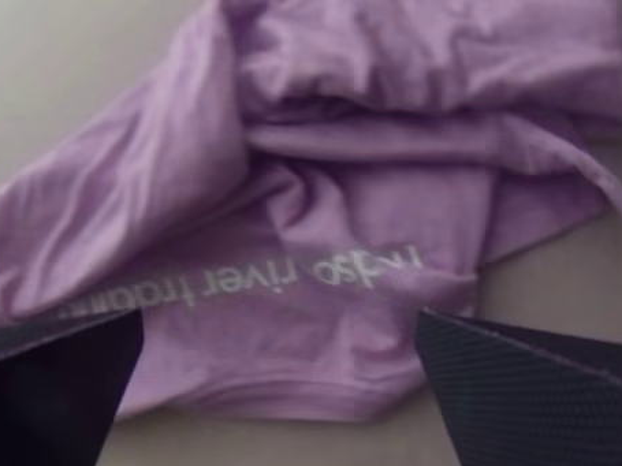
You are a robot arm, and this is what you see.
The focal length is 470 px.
does pixel column 584, row 462 sit closer to the lens than pixel column 496, row 442 does
Return a boolean.
Answer: True
Next, the distance between pixel column 40, row 284 and pixel column 584, row 462. Use inches.
Answer: 9.5
Depth-wise, which is further back, pixel column 305, row 216 or pixel column 473, row 376?
Answer: pixel column 305, row 216
Distance, pixel column 305, row 216 to pixel column 174, row 114, in inches?
Answer: 3.1
Give an estimate of the distance between pixel column 233, row 201 and pixel column 496, row 442. Use inches.
Answer: 6.8
Distance of pixel column 40, row 284 from the lens, in inches?
Answer: 8.5
